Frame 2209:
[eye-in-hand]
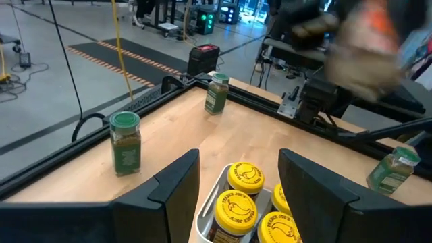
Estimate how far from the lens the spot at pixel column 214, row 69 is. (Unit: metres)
2.99 m.
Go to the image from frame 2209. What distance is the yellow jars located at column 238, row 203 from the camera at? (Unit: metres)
0.25 m.
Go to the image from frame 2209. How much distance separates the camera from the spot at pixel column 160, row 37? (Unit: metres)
3.91 m.
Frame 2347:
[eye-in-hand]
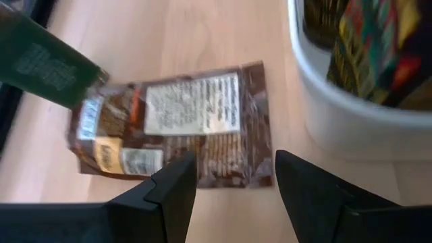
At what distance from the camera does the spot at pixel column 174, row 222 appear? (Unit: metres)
0.07 m.
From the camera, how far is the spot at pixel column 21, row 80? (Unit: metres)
0.14 m.
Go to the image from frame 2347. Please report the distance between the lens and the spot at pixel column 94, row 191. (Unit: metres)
0.15 m.
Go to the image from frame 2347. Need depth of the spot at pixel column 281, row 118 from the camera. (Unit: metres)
0.13 m.
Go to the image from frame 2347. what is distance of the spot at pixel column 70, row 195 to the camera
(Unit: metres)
0.16 m.
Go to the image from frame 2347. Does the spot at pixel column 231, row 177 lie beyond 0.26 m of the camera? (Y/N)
N.
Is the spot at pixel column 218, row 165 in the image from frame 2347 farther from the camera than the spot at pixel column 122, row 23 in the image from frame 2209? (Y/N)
N.
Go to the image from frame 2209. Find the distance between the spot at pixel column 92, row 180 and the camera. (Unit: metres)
0.36 m.
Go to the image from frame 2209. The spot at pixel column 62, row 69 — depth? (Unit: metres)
2.30 m.
